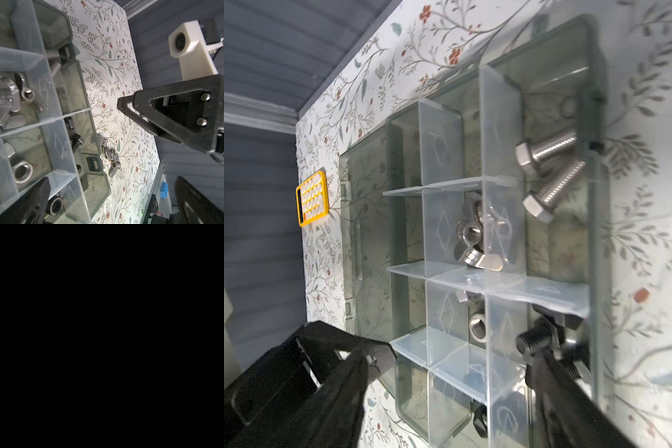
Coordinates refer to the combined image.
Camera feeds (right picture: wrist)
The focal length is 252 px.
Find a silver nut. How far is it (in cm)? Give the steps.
Pixel: (478, 327)
Endpoints: (477, 313), (477, 341)
Span in the image = 341 - 313 = 28 px
Physical span ≈ 2.5 cm
Depth = focal length * physical span / span in the image = 252 * 2.5 / 28 = 22.5 cm
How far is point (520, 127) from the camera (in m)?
0.206
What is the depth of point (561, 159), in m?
0.187
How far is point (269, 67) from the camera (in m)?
0.498
